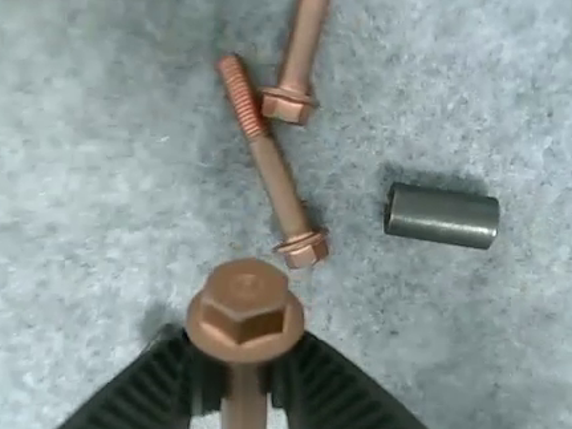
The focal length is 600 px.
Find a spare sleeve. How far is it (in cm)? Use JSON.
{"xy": [443, 215], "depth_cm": 17.8}
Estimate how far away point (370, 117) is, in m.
0.184
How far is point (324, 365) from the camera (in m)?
0.111
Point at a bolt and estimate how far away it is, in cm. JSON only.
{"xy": [243, 316], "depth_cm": 11.0}
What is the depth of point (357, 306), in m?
0.206
